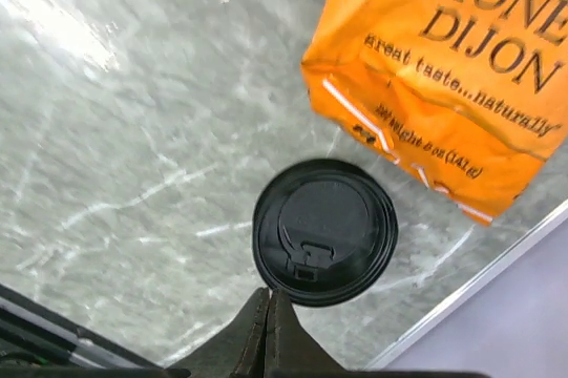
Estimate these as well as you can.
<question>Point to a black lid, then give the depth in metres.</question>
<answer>(324, 232), 0.270 m</answer>
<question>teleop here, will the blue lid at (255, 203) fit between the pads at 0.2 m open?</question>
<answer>There isn't a blue lid in this view.</answer>
